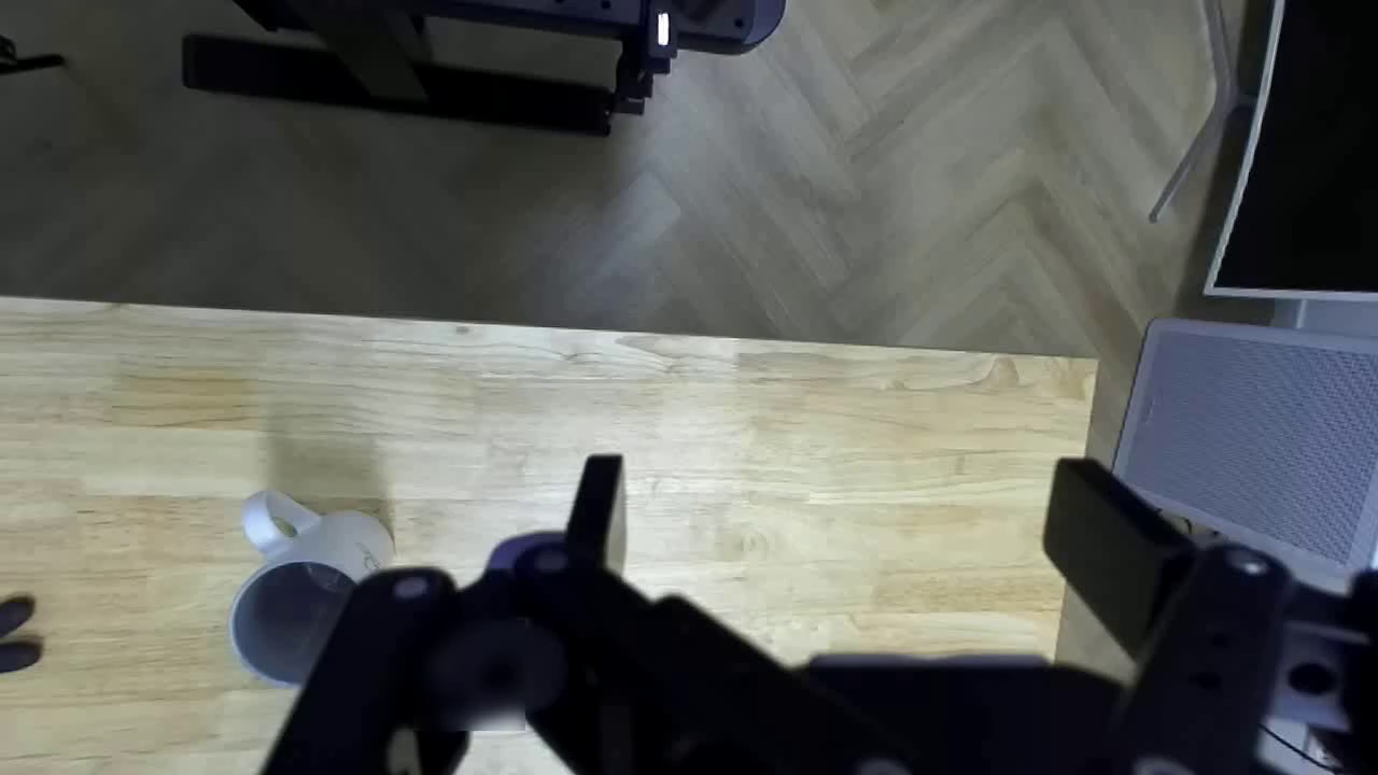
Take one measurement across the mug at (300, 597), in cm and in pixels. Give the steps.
Physical size: about 11.1 cm
Opposite edges: (279, 684), (321, 517)
Apparent size = sqrt((321 - 279)^2 + (684 - 517)^2) = 172 px
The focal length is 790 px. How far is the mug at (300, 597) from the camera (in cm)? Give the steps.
Depth = focal length * physical size / apparent size = 790 * 11.1 / 172 = 51.0 cm
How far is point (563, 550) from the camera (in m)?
0.118
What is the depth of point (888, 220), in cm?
138.4
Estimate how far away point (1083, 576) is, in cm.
14.6
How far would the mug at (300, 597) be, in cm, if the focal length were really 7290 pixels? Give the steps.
Depth = focal length * physical size / apparent size = 7290 * 11.1 / 172 = 470.5 cm
